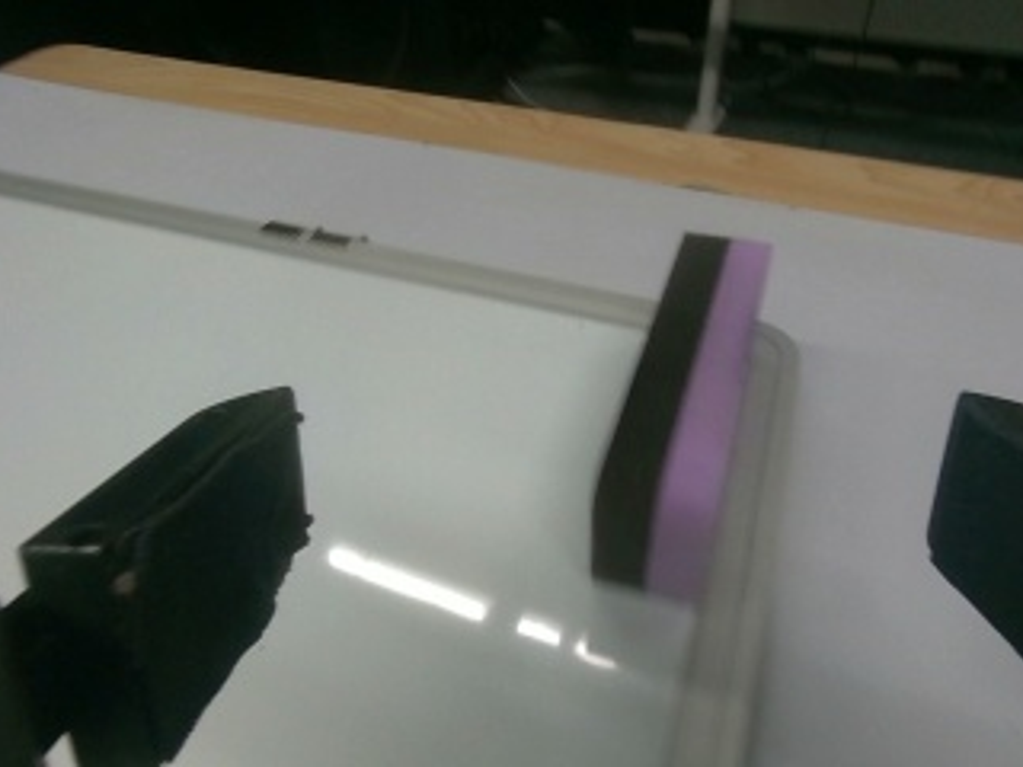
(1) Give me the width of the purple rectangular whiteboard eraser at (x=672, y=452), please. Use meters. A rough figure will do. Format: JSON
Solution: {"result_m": 0.03}
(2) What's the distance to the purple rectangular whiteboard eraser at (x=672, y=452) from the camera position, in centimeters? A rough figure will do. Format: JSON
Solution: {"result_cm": 16}
